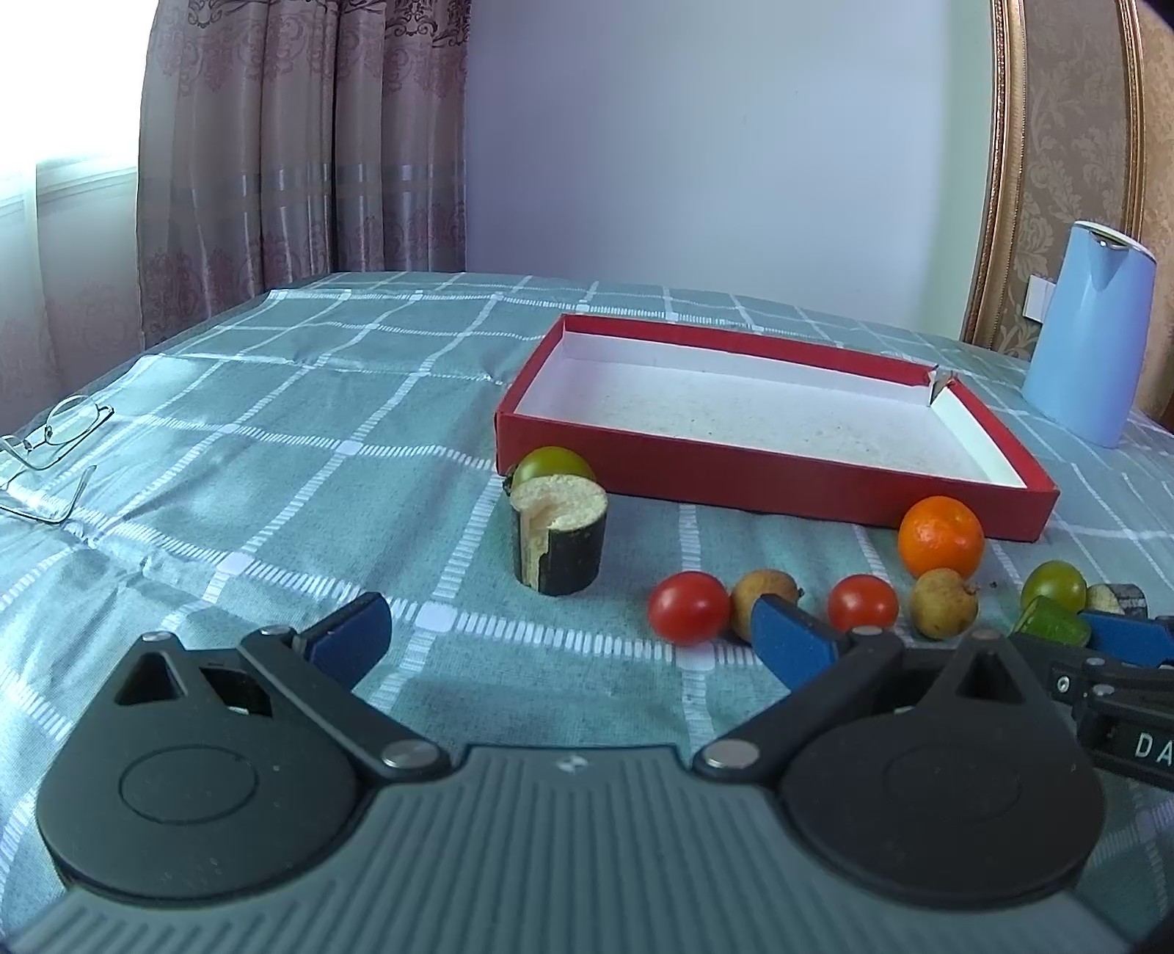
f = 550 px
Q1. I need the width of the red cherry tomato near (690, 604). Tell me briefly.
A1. My estimate is 2.8 centimetres.

